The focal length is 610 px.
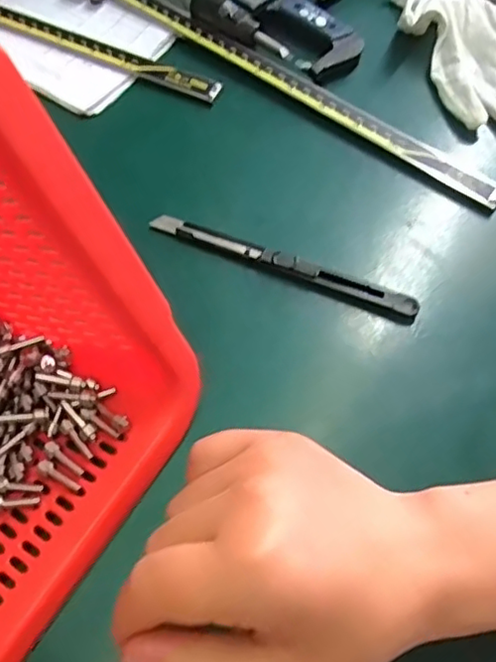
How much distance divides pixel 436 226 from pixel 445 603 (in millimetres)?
214

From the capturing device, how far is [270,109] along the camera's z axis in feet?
1.253

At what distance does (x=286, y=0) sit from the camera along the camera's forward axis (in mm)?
411

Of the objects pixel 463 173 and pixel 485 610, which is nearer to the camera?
pixel 485 610

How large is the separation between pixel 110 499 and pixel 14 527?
0.141 ft

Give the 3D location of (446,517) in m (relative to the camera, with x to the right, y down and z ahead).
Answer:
(0.070, 0.066, 0.213)

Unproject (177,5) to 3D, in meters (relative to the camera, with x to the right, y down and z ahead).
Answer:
(-0.048, -0.221, 0.416)

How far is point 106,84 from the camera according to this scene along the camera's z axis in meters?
0.391

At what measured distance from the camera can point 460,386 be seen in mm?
309

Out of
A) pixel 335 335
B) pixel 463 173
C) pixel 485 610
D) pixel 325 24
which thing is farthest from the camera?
pixel 325 24

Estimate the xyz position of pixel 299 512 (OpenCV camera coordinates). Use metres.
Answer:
(0.016, 0.057, 0.188)

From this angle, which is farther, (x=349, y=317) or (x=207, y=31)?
(x=207, y=31)

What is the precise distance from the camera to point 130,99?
389 mm

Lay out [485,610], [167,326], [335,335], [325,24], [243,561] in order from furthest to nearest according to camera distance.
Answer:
[325,24] > [335,335] > [167,326] > [485,610] > [243,561]

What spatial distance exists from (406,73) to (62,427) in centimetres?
31.6

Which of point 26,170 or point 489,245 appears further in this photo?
point 489,245

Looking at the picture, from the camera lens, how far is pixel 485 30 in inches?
15.57

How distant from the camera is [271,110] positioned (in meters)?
0.382

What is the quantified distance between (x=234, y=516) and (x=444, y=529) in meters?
0.076

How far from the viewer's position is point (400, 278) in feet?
1.081

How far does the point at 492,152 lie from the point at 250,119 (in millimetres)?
149

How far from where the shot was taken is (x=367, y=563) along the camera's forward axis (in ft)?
0.624

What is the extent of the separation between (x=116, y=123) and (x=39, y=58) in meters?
0.073
